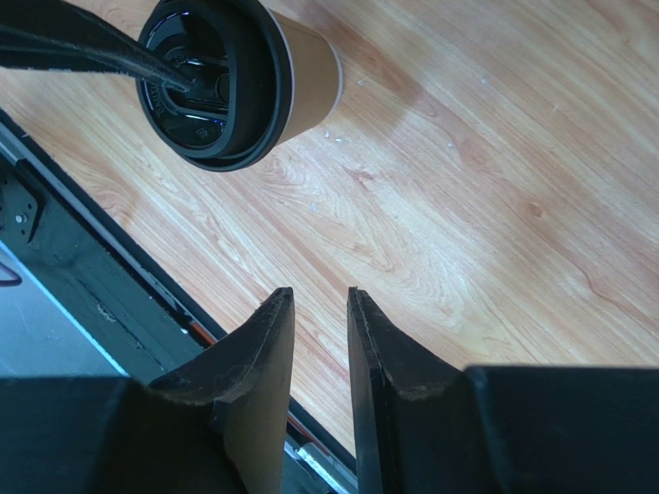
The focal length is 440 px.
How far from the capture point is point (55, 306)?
0.513 meters

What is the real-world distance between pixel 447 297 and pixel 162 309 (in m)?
0.283

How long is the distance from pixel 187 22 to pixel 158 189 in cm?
22.1

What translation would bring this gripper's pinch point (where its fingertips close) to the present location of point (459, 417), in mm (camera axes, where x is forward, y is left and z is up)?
(-112, -15, 2)

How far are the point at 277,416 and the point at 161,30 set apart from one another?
0.589ft

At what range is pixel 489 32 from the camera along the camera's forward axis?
0.803ft

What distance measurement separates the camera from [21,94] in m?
0.425

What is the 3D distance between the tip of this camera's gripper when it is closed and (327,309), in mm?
208

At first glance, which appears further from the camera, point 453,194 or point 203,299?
point 203,299

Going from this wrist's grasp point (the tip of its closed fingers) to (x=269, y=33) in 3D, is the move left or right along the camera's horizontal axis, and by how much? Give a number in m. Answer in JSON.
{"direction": "left", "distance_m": 0.023}

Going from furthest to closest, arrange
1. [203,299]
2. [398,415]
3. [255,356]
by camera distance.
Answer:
[203,299] > [255,356] > [398,415]

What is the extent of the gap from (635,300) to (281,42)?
243 mm

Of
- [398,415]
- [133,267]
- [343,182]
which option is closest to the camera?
[398,415]

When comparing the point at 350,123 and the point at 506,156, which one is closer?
the point at 506,156

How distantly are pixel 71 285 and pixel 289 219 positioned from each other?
30.1 cm

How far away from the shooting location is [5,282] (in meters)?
0.544

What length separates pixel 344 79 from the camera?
0.940 feet

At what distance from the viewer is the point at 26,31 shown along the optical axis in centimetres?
13.2

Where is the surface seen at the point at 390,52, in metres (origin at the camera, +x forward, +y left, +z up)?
(0.270, -0.037, 0.119)

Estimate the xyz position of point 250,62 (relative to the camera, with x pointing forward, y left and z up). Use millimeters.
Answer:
(192, 35, 81)

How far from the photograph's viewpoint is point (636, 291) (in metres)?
0.257

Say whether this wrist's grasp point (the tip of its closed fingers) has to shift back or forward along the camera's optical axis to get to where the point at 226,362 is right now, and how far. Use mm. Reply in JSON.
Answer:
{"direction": "back", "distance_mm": 67}

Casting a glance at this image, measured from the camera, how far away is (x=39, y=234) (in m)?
0.482

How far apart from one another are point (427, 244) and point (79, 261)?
376mm

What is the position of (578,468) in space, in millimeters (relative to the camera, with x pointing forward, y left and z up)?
(30, -17, -15)

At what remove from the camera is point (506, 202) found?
0.271m
